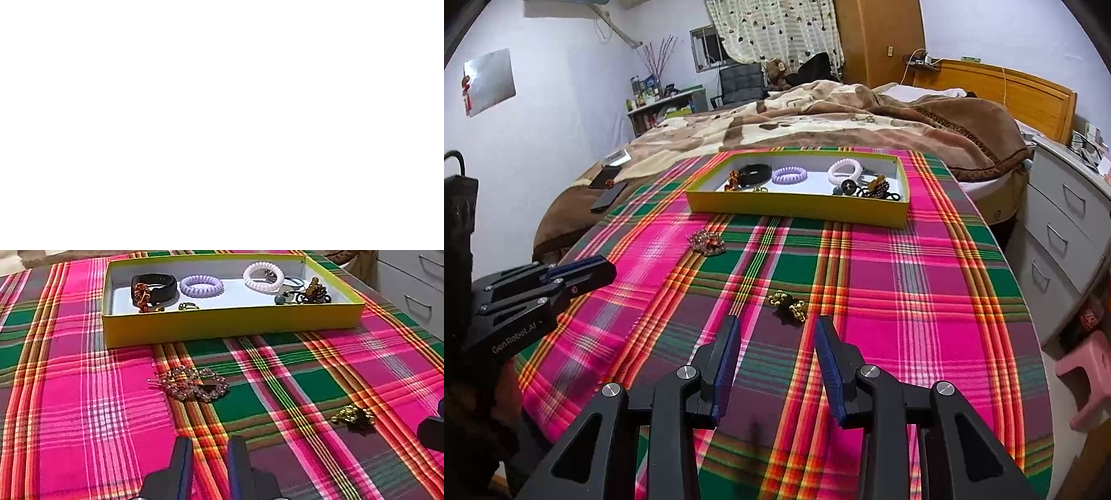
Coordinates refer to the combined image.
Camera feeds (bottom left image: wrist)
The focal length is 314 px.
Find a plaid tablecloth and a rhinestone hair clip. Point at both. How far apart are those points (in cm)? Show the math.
Plaid tablecloth: at (53, 425), depth: about 20.3 cm
Rhinestone hair clip: at (194, 384), depth: about 24.7 cm
Difference in the image plane: about 10.4 cm
Depth difference = 24.7 - 20.3 = 4.4 cm
Straight-line distance = sqrt(difference in the image plane^2 + depth difference^2) = sqrt(10.4^2 + 4.4^2) = 11.3 cm
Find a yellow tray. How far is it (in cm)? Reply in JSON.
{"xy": [231, 324], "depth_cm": 29.6}
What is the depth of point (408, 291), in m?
0.86
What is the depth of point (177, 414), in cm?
22.3
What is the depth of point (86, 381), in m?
0.24
